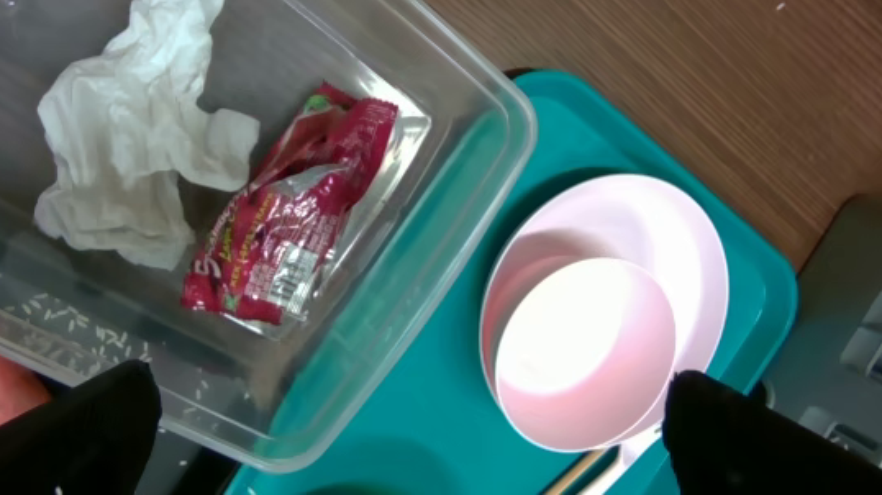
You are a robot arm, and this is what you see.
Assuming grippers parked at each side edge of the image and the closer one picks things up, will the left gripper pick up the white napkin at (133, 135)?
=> yes
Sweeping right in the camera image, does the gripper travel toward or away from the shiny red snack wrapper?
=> away from
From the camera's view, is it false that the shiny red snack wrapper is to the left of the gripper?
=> no
